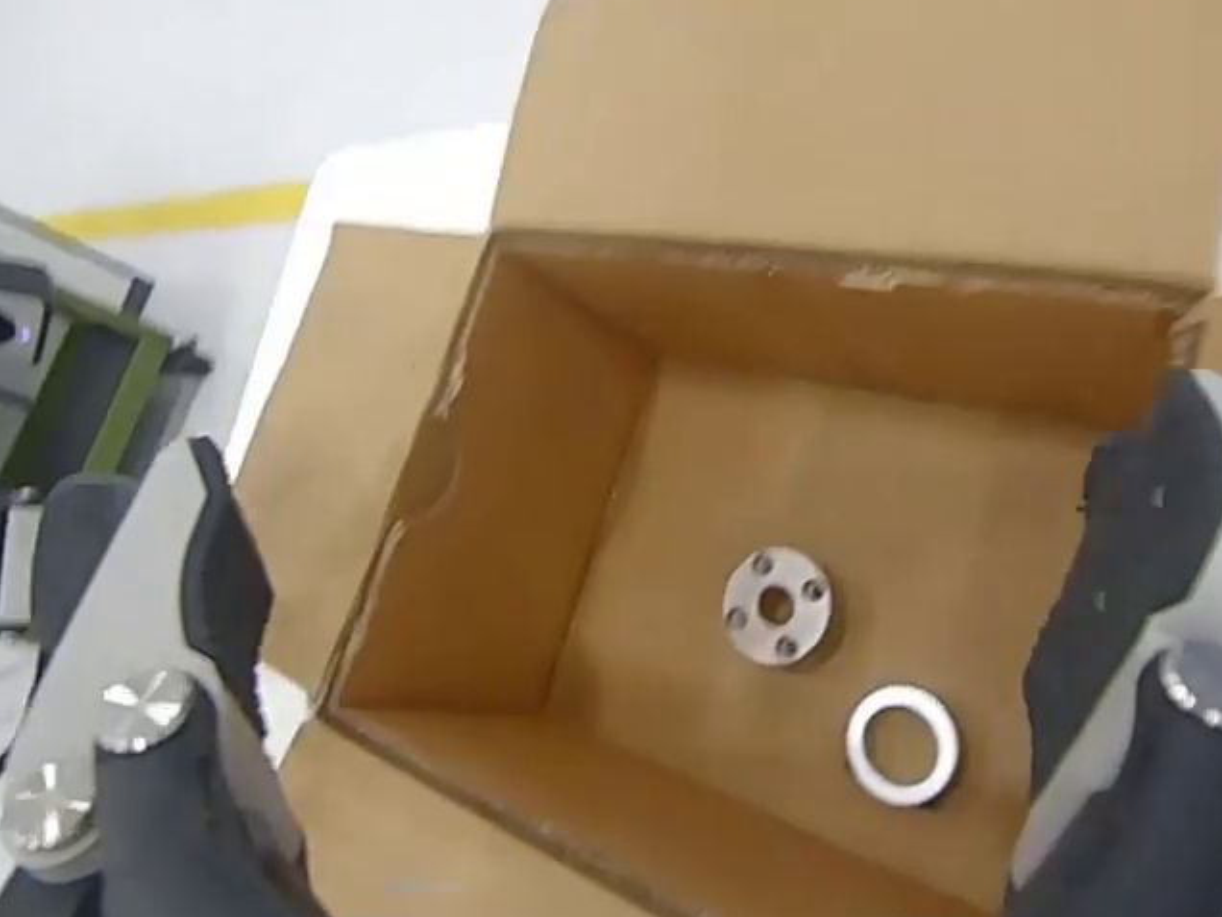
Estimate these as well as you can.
Find the true width of the disc at 782,610. [centimeters] Answer in JSON.
Answer: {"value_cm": 5.6}
Estimate the distance between the camera and the disc at 782,610. [centimeters] Answer in JSON.
Answer: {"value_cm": 46.0}
